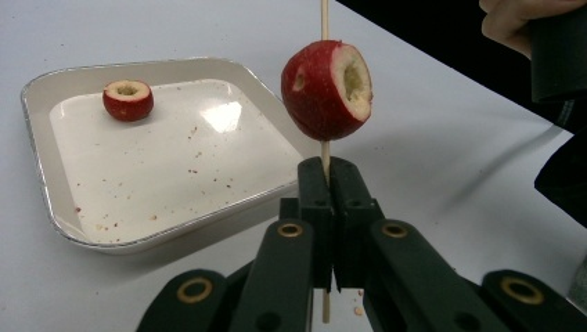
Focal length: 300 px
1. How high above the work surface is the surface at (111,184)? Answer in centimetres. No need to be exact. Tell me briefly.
Relative to the work surface, the height of the surface at (111,184) is 0 cm.
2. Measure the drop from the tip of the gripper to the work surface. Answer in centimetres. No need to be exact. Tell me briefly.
To bring its tips level with the work surface, the hand must descend 6 cm.
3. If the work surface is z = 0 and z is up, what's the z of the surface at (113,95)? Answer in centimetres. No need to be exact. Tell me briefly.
Measured up from the work surface, the surface at (113,95) is at 2 cm.
